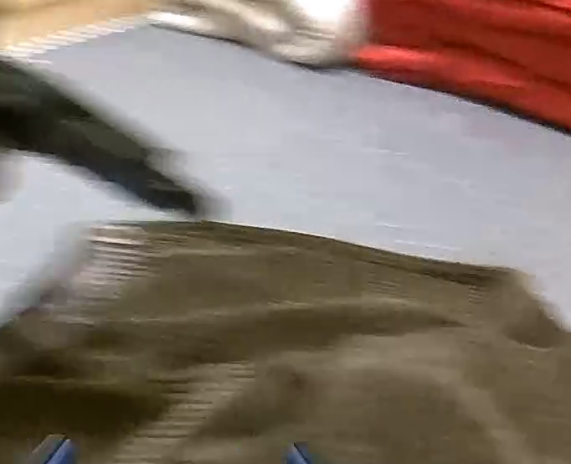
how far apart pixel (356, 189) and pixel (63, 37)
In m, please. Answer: 0.906m.
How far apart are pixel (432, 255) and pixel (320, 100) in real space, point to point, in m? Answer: 0.441m.
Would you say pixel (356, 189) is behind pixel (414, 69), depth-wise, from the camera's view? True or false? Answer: False.
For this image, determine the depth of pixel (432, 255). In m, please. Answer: 0.569m.
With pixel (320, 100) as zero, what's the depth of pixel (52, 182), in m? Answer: -0.244m.
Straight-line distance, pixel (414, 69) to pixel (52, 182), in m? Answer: 0.624m.
